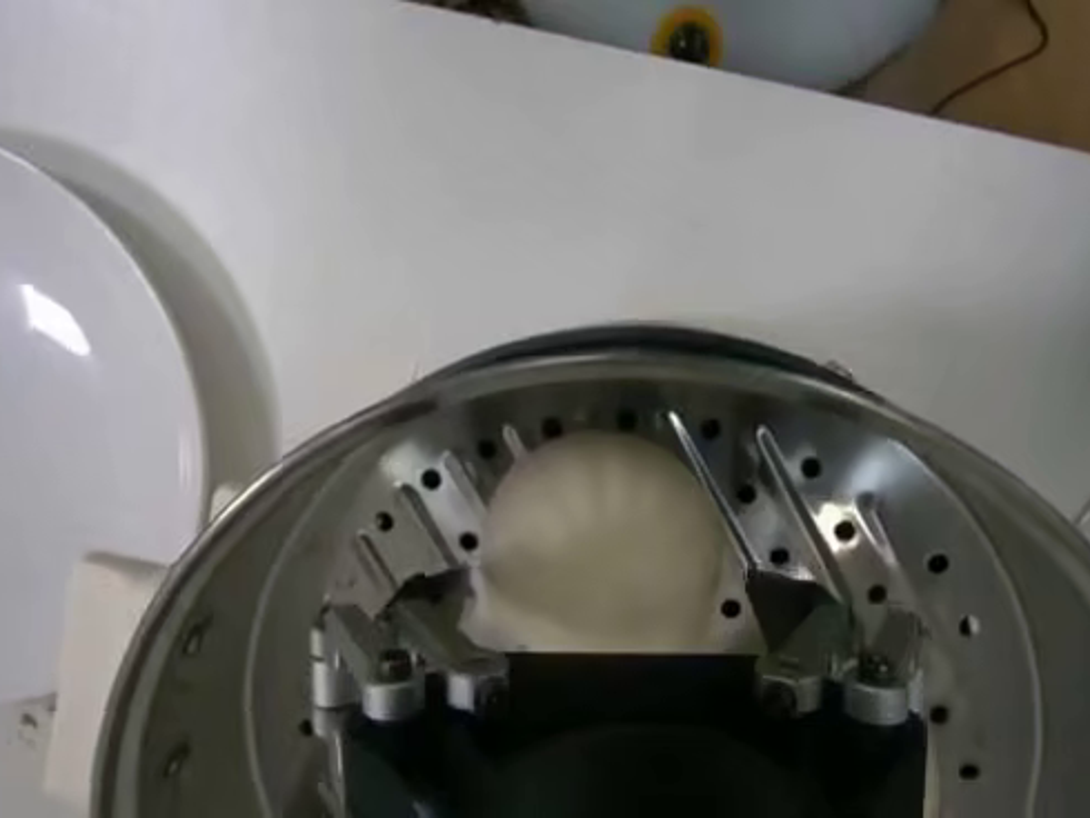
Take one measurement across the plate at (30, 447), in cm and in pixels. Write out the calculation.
Actual size ≈ 30.2 cm
Opposite edges: (30, 165), (30, 694)
Size in the image = 694 − 165 = 529 px
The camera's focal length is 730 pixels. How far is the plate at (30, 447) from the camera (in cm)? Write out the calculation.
Distance from the camera = focal length × actual size / size in the image = 730 × 30.2 / 529 = 41.7 cm
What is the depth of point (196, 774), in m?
0.24
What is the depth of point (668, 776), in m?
0.12
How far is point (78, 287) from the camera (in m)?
0.39
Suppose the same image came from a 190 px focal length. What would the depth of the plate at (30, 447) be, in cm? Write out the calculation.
Distance from the camera = focal length × actual size / size in the image = 190 × 30.2 / 529 = 10.8 cm
